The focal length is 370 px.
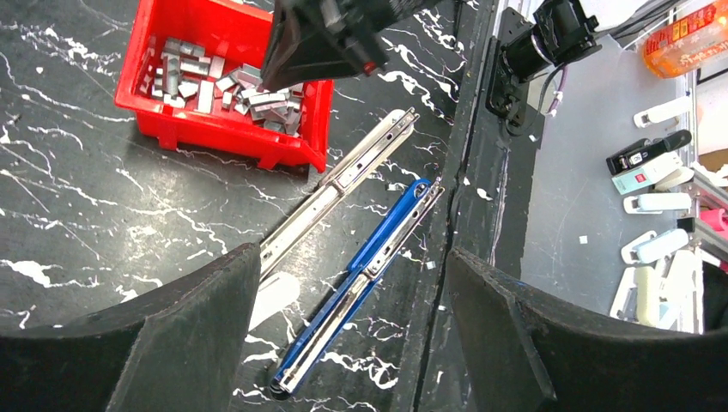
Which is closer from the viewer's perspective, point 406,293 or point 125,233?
point 125,233

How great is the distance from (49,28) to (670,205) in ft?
2.867

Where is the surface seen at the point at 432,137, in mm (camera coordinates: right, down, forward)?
(98, -94, 484)

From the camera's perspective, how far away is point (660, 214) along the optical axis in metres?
0.687

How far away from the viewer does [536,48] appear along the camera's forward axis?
508mm

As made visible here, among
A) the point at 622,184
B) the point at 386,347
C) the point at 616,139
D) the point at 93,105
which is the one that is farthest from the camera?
the point at 616,139

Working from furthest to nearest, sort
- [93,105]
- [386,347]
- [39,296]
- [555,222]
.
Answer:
[555,222] → [386,347] → [93,105] → [39,296]

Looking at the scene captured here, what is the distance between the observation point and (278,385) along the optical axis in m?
0.321

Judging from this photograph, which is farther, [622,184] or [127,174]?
[622,184]

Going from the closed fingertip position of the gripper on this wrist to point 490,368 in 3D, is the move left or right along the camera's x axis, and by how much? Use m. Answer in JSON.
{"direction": "right", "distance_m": 0.039}

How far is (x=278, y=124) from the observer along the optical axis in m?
0.385

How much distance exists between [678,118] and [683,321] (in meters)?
0.440

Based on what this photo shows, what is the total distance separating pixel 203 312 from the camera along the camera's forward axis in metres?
0.096

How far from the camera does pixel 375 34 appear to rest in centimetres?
22.8

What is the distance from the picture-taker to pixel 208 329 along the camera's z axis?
0.328 feet

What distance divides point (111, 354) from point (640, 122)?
887mm

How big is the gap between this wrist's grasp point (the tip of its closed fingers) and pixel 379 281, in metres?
0.271

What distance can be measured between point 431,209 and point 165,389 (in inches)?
16.07

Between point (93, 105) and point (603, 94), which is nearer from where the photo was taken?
point (93, 105)

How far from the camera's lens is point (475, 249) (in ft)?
1.587

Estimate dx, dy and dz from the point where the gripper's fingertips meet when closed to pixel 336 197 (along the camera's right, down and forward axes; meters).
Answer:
(-0.019, -0.030, 0.238)

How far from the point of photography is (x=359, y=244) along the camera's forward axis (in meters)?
0.410

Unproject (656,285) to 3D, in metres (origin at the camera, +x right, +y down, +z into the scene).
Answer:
(0.458, 0.116, 0.561)

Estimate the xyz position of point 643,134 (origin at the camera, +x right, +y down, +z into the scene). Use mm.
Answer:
(560, -147, 717)

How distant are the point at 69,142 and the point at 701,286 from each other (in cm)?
97.5

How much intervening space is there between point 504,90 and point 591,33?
12.6cm

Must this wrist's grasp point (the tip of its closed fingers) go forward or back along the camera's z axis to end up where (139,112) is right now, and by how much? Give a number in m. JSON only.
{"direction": "forward", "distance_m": 0.121}
